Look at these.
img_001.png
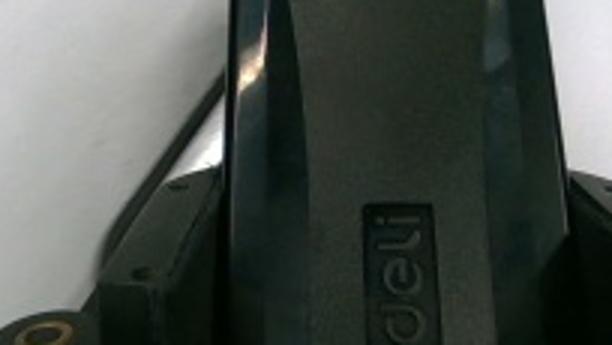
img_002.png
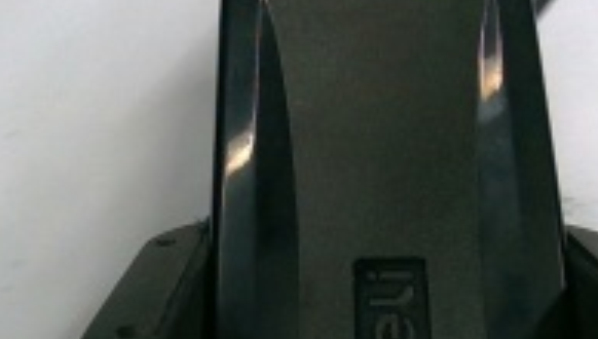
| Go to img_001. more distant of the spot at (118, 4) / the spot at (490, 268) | the spot at (118, 4) |
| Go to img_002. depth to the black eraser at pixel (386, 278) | 7.8 centimetres |
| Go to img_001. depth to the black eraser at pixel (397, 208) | 7.9 centimetres |
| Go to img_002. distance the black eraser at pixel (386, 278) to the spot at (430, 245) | 0.7 centimetres |
